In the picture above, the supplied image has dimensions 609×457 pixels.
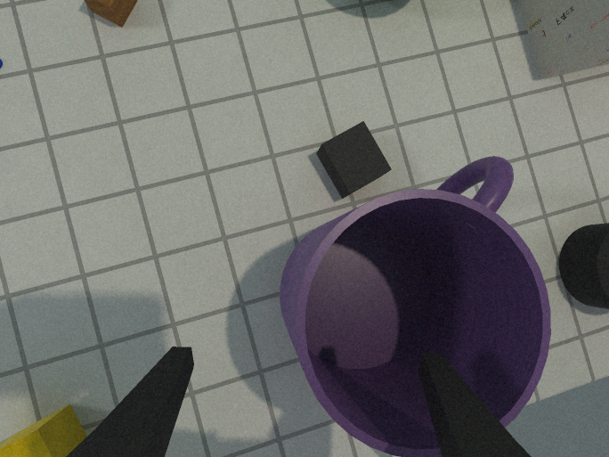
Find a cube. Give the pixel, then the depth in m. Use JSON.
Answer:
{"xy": [110, 4], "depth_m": 0.199}

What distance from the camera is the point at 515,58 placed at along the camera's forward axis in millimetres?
243

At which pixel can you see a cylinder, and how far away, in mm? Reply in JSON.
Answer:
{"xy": [596, 265], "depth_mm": 211}

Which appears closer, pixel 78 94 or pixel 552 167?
pixel 78 94

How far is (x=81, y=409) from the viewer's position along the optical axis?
20.0 centimetres

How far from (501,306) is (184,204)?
0.525ft

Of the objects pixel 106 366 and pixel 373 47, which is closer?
pixel 106 366

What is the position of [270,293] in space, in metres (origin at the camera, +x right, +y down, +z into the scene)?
(-0.019, 0.036, 0.216)

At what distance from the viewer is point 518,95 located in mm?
241

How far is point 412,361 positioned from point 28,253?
205mm

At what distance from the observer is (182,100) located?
0.22 m

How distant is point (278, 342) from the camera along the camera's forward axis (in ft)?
0.70

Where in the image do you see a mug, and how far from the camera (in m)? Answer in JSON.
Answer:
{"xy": [416, 306], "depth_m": 0.220}

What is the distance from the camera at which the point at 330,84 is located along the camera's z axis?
8.97 inches

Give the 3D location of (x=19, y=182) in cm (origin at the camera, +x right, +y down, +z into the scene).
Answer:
(-14.8, -2.4, 20.5)

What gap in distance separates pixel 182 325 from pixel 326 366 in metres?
0.08

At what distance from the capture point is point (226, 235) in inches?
8.46

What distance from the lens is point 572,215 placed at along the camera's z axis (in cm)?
24.0

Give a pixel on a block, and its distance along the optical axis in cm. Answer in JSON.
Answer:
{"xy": [353, 159], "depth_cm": 20.6}

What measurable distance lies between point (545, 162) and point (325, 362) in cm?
17.8
